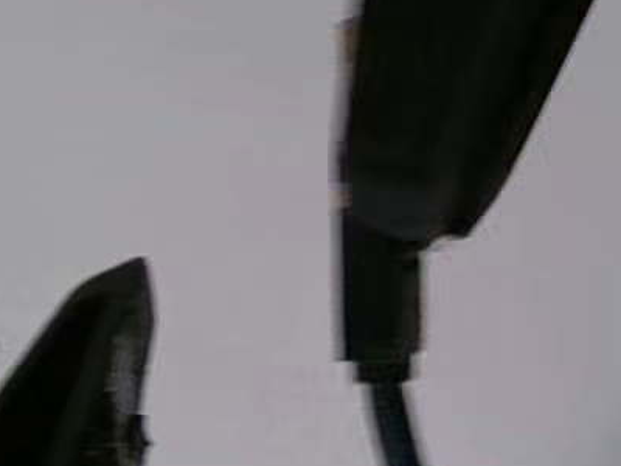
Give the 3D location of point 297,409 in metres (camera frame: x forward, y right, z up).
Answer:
(0.385, -0.005, -0.068)

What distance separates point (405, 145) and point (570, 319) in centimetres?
36.3

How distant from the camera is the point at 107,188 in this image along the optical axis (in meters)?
0.37

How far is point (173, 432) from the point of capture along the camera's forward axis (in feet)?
1.18

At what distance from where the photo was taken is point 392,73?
111mm

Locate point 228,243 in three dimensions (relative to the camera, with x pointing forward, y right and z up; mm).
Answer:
(385, -31, -5)

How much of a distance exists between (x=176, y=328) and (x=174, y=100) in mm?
85

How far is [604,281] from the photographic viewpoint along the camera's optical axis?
0.47 metres

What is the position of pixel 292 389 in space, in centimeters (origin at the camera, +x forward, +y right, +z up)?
(38.6, -0.7, -6.0)

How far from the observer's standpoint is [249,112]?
1.313 ft

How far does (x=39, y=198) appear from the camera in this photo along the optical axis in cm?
35.6

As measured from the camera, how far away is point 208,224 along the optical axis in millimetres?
383

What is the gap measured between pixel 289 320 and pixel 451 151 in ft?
0.93

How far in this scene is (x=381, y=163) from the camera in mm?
115

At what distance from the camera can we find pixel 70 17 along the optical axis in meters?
0.37
